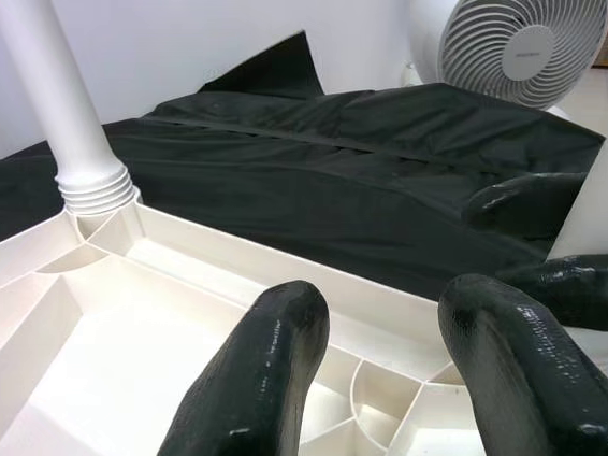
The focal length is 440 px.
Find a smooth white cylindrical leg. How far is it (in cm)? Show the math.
Location: (96, 185)
Edges: (35, 112), (87, 92)
Span in the image = √((87 − 35)² + (112 − 92)²) = 56 px
Real span ≈ 3.7 cm
Distance = focal length × real span / span in the image = 440 × 3.7 / 56 = 29.1 cm
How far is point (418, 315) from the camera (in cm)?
24.3
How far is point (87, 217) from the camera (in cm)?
30.4
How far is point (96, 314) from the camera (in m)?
0.266
